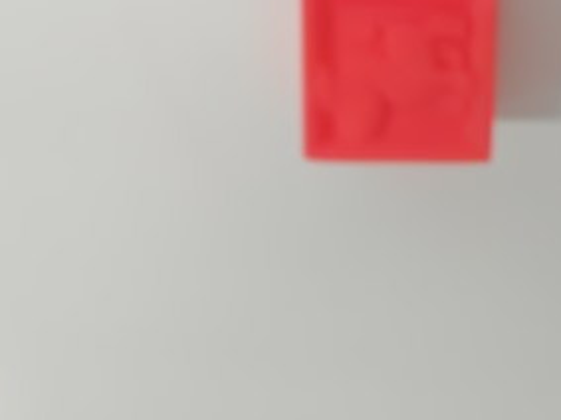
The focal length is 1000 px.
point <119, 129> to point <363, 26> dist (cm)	10.8
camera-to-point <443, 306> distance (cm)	35.4
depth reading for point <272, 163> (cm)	34.3
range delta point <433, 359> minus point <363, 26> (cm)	9.0
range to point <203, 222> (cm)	35.4
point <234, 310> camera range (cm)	36.4
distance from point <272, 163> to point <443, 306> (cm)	7.9
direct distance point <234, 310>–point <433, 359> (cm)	7.3
